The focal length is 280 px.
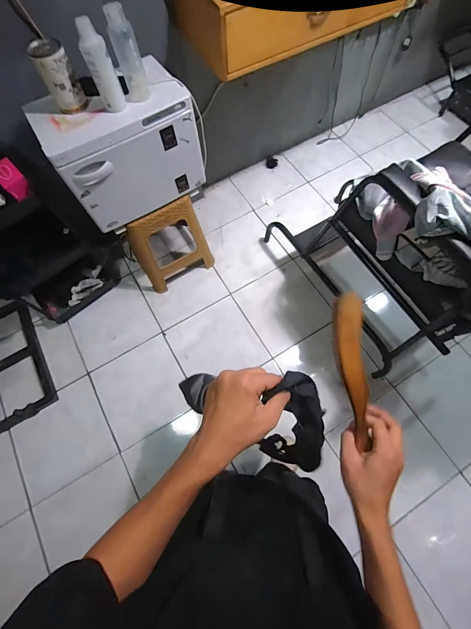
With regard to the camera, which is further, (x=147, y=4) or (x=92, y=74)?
(x=147, y=4)

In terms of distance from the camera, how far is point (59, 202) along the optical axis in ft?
3.507

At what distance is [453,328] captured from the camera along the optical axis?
2.654ft

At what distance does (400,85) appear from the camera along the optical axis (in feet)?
6.220

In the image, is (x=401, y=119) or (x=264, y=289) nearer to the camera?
(x=264, y=289)

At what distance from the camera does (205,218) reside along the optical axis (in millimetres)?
1652

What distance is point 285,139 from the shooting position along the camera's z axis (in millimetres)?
1768

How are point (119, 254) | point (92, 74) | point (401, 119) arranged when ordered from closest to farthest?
point (92, 74) → point (119, 254) → point (401, 119)

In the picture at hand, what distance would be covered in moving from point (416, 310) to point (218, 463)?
85.5 centimetres

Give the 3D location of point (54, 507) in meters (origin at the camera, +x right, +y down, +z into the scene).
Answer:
(-0.745, 0.792, 1.138)

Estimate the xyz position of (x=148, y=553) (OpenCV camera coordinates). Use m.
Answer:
(-0.086, 0.234, 0.270)

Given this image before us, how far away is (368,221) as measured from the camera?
883 millimetres

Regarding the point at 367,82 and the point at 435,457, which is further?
the point at 367,82

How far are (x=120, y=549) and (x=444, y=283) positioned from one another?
0.905 m

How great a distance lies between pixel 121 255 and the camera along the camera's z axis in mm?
1512

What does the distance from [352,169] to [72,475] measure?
7.189ft

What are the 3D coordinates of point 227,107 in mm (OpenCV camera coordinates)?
(-44, -1035, 1401)

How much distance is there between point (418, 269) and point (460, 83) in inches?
76.75

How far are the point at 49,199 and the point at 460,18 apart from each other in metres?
2.554

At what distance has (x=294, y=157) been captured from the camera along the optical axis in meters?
1.812

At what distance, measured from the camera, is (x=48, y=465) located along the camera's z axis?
1.200m

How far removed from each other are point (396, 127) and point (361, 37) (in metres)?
0.623

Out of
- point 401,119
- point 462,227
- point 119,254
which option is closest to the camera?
point 462,227
